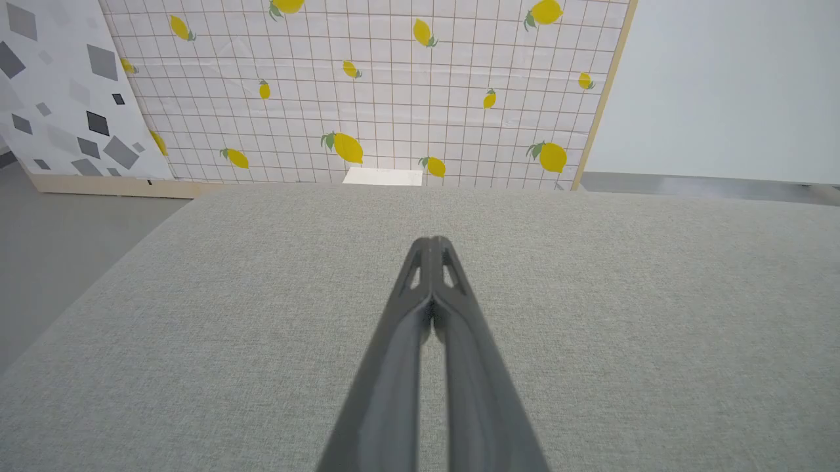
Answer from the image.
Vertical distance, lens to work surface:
210 mm
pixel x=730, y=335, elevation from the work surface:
0 mm
